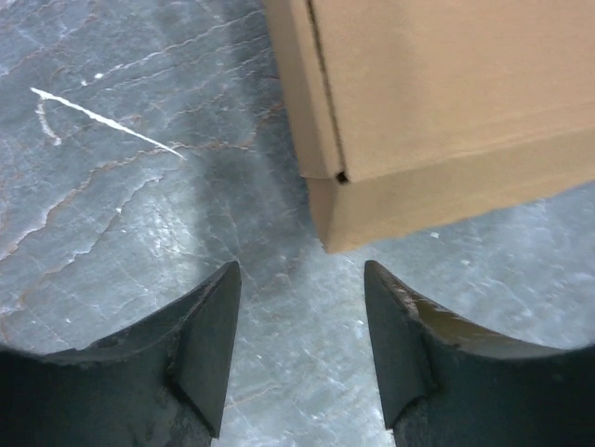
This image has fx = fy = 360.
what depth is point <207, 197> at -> 17.6cm
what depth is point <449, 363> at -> 6.7cm
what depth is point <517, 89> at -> 12.9cm
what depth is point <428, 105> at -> 12.4cm
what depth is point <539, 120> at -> 13.4cm
